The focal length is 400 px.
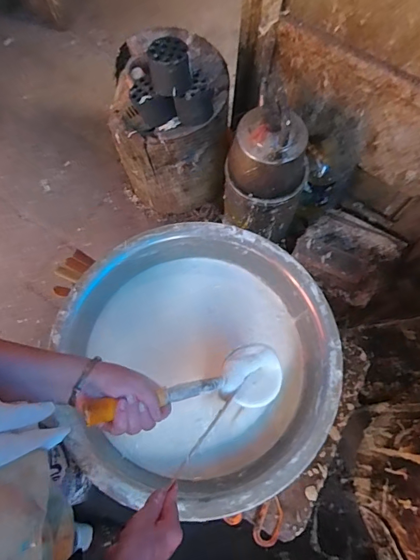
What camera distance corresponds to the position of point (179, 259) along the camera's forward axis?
847 millimetres

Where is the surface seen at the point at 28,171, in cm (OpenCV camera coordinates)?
(-71.2, -42.7, 156.7)

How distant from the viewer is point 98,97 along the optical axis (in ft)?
5.453

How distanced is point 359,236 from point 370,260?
9.2cm

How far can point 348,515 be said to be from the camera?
119.4 cm

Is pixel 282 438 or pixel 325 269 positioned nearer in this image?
pixel 282 438

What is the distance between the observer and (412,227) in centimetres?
135.0

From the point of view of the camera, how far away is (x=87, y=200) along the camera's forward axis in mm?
1527

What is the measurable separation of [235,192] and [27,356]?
854 mm

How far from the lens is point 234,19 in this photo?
179.8 centimetres

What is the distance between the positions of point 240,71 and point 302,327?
1010 mm

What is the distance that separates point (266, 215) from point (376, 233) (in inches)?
17.95

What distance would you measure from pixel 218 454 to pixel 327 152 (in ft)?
3.042

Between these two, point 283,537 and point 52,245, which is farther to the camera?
point 52,245

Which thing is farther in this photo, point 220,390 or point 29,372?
point 220,390

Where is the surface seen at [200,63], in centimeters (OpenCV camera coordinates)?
(-2.8, -62.8, 115.8)

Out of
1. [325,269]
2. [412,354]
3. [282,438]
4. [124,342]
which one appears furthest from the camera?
[325,269]

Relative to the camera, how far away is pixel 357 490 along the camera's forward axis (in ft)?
2.733

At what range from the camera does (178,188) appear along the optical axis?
132.6 centimetres

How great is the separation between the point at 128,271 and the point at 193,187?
0.604m

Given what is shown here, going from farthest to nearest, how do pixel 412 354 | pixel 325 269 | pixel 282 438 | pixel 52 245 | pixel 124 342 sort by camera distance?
1. pixel 52 245
2. pixel 325 269
3. pixel 412 354
4. pixel 124 342
5. pixel 282 438

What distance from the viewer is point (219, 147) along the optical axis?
123.0 cm

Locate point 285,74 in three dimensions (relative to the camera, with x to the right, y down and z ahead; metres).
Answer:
(0.219, -0.594, 1.154)
